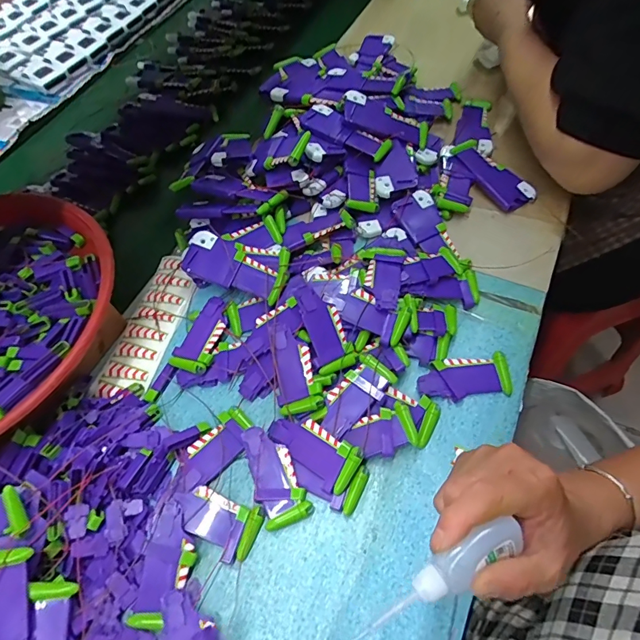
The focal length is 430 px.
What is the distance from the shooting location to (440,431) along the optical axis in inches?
16.19

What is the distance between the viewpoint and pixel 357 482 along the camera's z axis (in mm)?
381

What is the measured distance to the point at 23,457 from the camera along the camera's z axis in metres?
0.39

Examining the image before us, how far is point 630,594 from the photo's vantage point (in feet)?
0.78

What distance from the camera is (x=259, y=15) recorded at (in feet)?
2.79

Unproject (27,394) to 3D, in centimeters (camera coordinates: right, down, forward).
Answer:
(-24.9, 6.3, 36.7)

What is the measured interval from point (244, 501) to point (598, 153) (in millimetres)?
488

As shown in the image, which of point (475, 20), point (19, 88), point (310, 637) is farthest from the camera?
point (19, 88)

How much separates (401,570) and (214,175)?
49.1cm

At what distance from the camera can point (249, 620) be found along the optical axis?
0.34m

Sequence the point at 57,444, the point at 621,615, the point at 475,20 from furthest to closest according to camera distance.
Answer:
the point at 475,20 → the point at 57,444 → the point at 621,615

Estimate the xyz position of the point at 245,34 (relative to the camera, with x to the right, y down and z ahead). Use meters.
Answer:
(-0.141, -0.537, 0.809)

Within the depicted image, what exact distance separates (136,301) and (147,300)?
0.01 m

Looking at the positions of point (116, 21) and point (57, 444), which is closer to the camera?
point (57, 444)

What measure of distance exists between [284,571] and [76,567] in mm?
167

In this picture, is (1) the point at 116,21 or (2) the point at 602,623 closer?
(2) the point at 602,623

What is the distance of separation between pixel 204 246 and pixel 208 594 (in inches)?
13.47

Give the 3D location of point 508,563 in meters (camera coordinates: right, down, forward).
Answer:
(0.102, 0.131, 0.232)

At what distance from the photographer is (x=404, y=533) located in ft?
1.21

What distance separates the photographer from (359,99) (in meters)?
0.56

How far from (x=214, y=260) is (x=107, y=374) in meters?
0.17

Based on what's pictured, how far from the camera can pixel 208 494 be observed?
38.2cm

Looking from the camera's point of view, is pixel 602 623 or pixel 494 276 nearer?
pixel 602 623
